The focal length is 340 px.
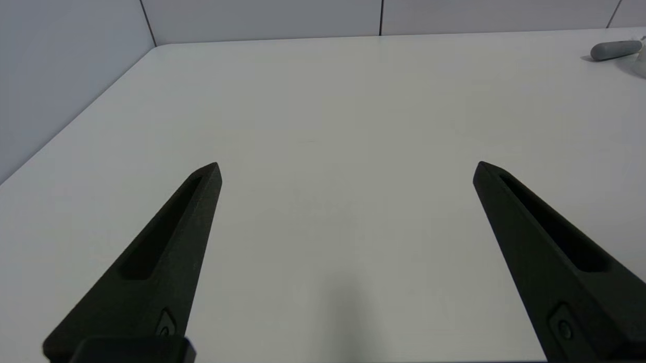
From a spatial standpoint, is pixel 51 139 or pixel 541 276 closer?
pixel 541 276

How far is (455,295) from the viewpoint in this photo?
20.6 centimetres

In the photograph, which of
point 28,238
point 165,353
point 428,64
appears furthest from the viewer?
point 428,64

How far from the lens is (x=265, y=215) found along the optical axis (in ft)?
0.876

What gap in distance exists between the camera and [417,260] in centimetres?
22.8

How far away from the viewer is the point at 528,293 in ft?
0.289

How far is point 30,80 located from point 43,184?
4.84 inches

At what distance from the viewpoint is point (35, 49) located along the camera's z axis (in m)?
0.357

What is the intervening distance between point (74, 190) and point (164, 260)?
0.293 m

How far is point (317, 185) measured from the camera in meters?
0.292

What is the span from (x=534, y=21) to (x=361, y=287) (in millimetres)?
621

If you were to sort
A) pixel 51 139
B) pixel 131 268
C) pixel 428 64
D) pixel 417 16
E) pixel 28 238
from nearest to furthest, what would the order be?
1. pixel 131 268
2. pixel 28 238
3. pixel 51 139
4. pixel 428 64
5. pixel 417 16

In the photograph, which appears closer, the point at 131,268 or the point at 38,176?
the point at 131,268

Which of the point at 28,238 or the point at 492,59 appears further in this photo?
the point at 492,59

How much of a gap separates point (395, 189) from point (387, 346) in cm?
13.4

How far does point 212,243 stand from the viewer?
0.811 feet

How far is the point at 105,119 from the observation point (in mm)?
402

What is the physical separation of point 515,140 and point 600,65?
272 millimetres

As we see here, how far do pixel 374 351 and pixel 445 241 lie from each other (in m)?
0.098

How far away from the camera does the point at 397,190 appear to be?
11.18 inches

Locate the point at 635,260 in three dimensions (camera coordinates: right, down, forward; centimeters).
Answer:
(20.9, 5.3, 22.0)

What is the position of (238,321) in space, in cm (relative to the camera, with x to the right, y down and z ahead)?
(-5.0, 8.4, 19.9)

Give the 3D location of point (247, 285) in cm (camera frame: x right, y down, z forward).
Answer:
(-5.0, 6.8, 21.8)
